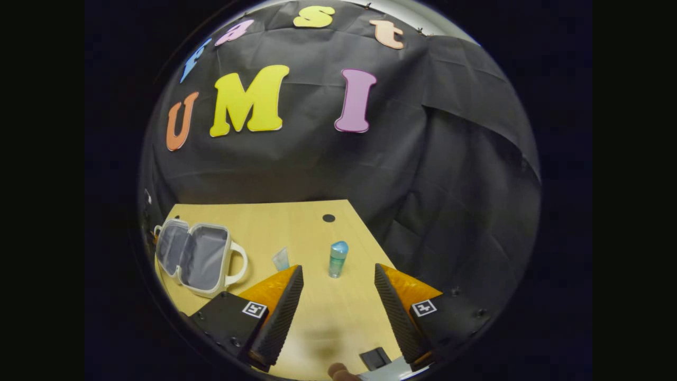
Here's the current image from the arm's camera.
Q: What depth would a depth sensor at the camera report for the point at <220, 305>?
(A) 0.04 m (B) 0.20 m (C) 0.06 m (D) 0.11 m
A: C
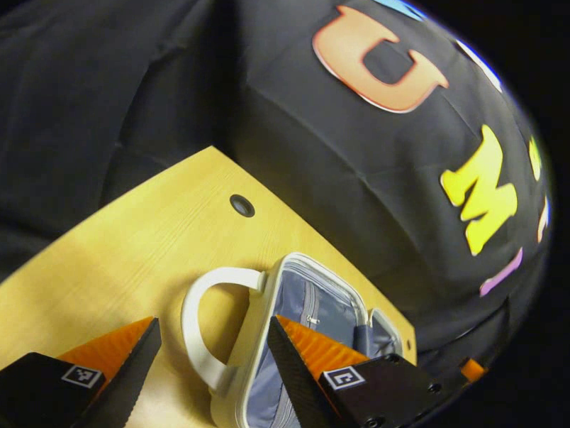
Q: What depth would a depth sensor at the camera report for the point at <303, 332>?
(A) 0.19 m (B) 0.12 m
A: B
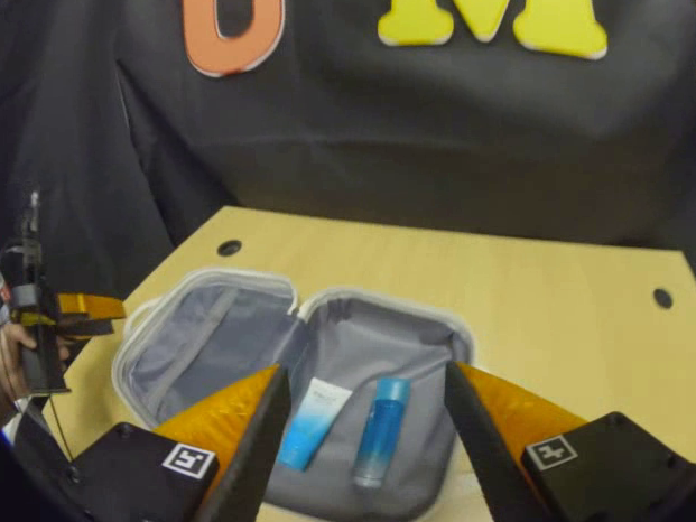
Q: What depth would a depth sensor at the camera report for the point at <337, 33>?
(A) 1.02 m (B) 0.21 m (C) 0.47 m
A: C
